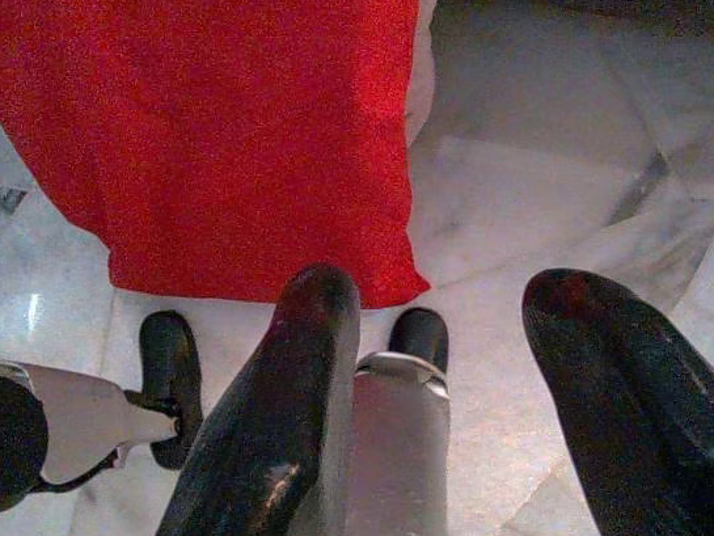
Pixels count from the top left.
### I need to know: is pixel (590, 50) over 20 inches from the camera? Format: JSON
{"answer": true}

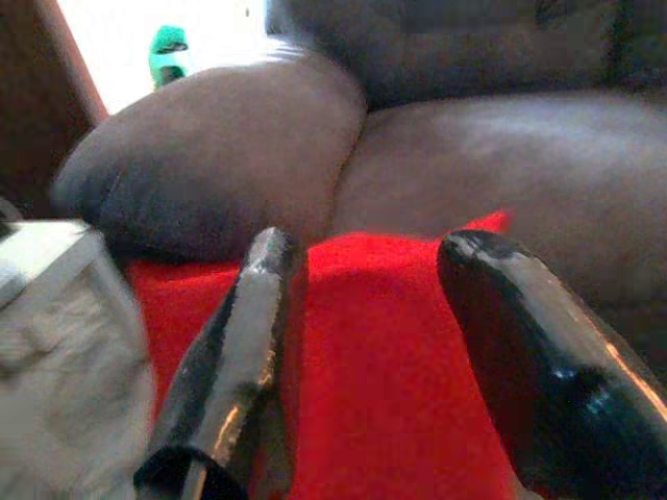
### I need to know: is pixel (371, 449) over 6.8 inches from the camera? Format: JSON
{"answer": true}

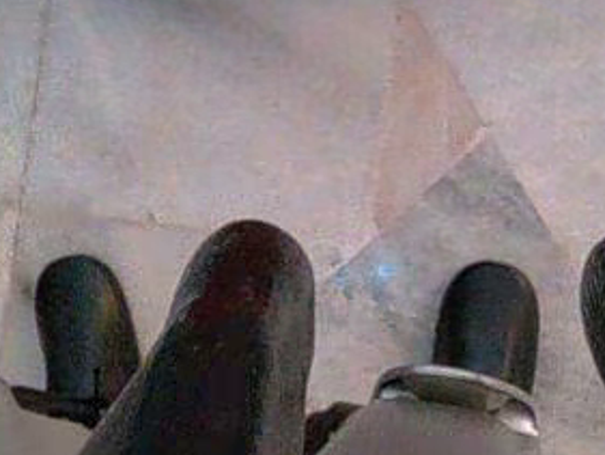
### I need to know: is pixel (324, 35) over 61 inches from the camera? Format: JSON
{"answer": false}

